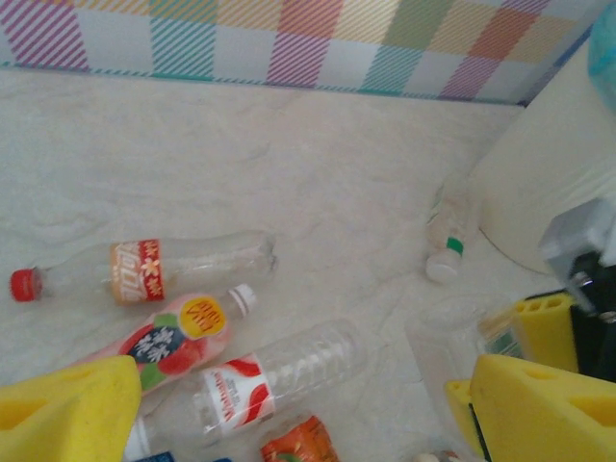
The estimated depth of the pink bottle at [173, 342] from the camera is 0.319 metres.
The distance between the lens and the red-and-white label at [250, 390] is 0.319 metres.
From the viewpoint of this photo, the spot at [269, 264] is 0.406 metres away.
Of the spot at [415, 133] and the red-capped bottle at [144, 271], nearest the camera position is the red-capped bottle at [144, 271].
The extra depth of the spot at [450, 85] over the spot at [256, 413] is 0.406 metres.
From the spot at [471, 24] to the red-and-white label at [250, 390] it is 0.646 metres.
